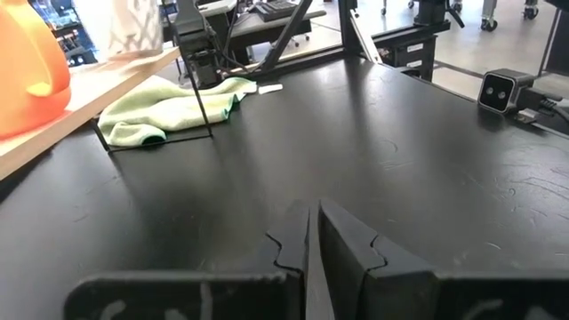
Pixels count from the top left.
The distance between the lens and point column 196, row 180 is 39 cm.
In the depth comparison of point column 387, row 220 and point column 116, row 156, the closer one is point column 387, row 220.
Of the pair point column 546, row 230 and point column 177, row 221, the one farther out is point column 177, row 221.
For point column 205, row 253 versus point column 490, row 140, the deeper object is point column 490, row 140.
